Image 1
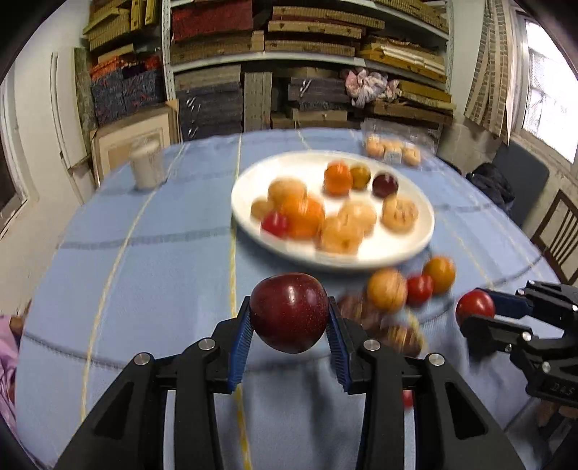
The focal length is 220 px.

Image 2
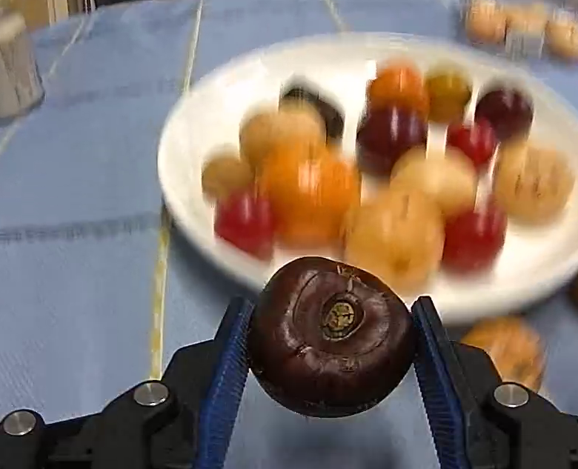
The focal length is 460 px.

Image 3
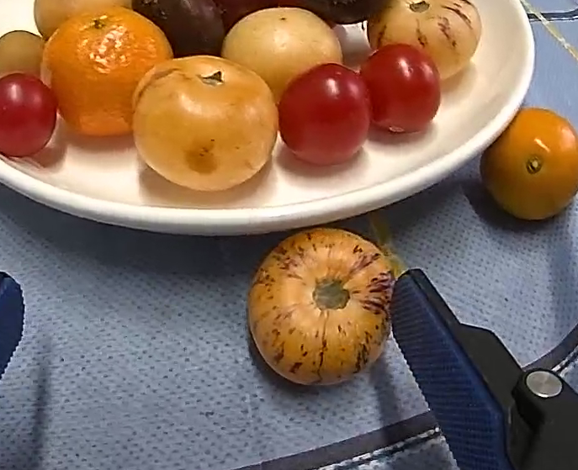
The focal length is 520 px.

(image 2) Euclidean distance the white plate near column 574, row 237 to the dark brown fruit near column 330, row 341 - 15.6cm
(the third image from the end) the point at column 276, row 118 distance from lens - 122.1cm
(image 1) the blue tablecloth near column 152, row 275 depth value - 20.5cm
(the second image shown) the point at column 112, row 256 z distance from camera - 22.9cm
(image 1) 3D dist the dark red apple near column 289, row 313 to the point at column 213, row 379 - 4.4cm
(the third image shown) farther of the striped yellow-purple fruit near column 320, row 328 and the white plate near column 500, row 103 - the white plate
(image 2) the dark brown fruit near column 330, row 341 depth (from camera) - 10.6cm
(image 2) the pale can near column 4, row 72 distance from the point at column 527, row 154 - 39.2cm
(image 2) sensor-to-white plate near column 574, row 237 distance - 19.2cm
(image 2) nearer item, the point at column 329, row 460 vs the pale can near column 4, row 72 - the point at column 329, row 460
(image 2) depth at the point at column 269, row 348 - 10.6cm
